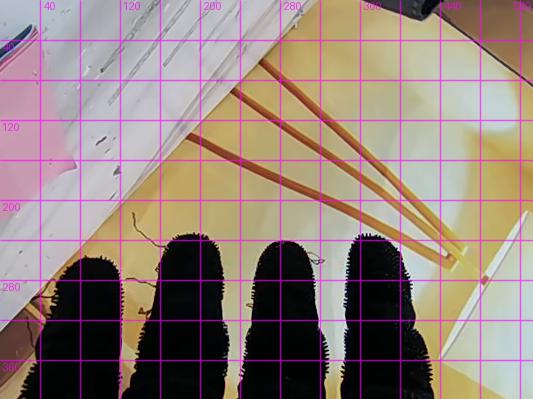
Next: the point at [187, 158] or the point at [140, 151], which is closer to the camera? point at [140, 151]
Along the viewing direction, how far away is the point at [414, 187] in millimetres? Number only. 629
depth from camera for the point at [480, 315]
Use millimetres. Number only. 584
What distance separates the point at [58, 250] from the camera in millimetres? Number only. 483
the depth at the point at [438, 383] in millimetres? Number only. 551
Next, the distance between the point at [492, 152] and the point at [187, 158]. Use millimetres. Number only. 412
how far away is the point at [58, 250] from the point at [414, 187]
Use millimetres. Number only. 429
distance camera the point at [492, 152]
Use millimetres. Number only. 669
